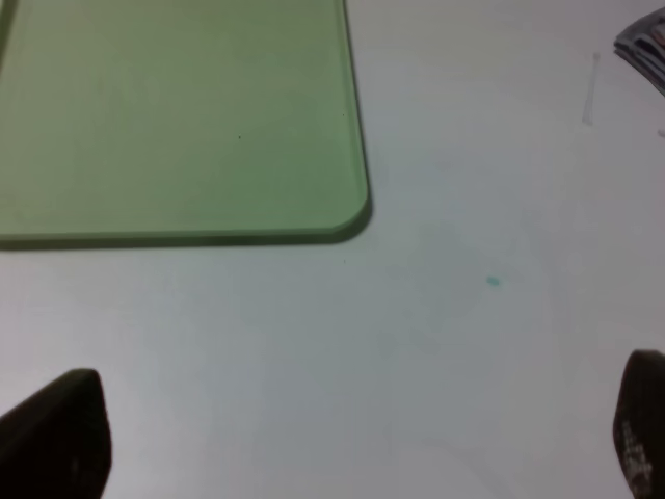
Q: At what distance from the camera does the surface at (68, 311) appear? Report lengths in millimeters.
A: 380
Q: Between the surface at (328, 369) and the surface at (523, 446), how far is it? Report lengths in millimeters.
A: 118
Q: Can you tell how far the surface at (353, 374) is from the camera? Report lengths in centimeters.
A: 37.4
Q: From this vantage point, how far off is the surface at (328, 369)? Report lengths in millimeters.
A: 374
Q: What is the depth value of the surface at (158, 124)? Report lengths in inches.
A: 18.0
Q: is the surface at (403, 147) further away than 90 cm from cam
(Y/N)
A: N.
